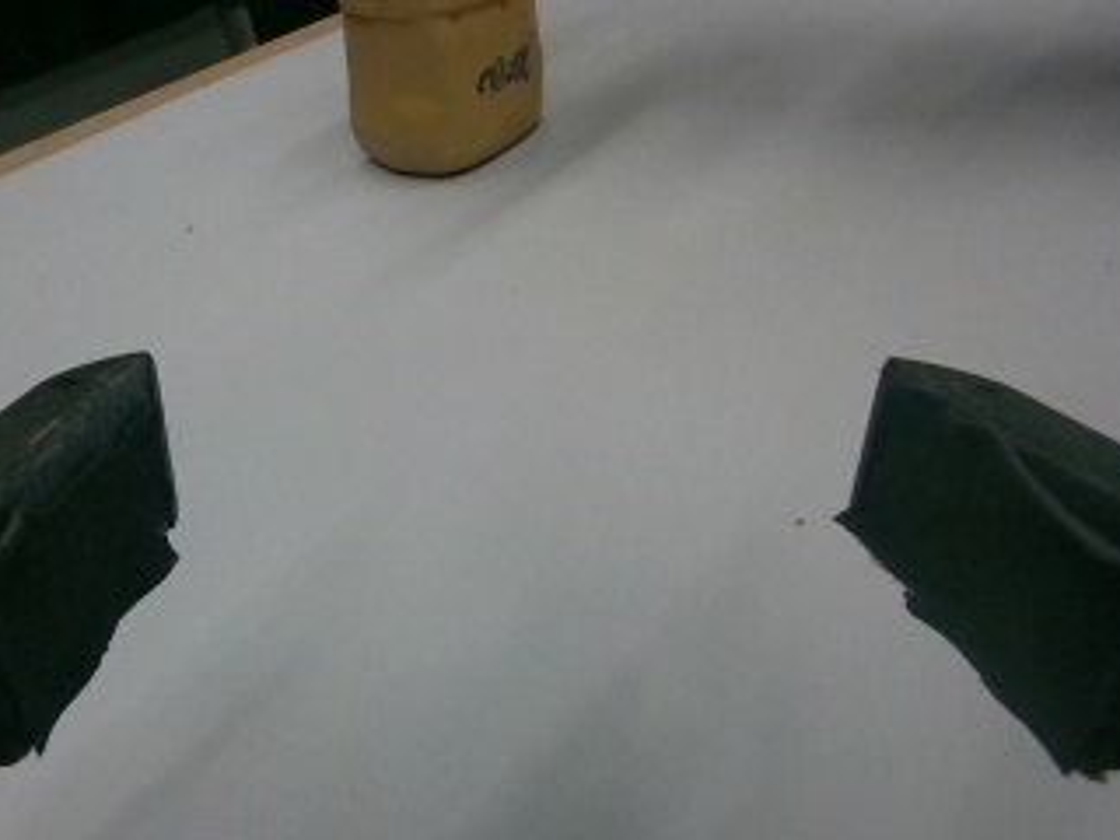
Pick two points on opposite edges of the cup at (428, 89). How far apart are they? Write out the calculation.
Physical size: about 7.7 cm
Edge pixels: (351, 89), (540, 89)
Apparent size = 540 - 351 = 189 px
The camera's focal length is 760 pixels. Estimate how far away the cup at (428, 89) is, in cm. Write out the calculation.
Depth = focal length * physical size / apparent size = 760 * 7.7 / 189 = 31.0 cm
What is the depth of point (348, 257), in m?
0.275
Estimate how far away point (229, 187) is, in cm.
33.3
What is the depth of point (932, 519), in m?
0.080
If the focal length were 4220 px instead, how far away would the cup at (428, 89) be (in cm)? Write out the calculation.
Depth = focal length * physical size / apparent size = 4220 * 7.7 / 189 = 171.9 cm
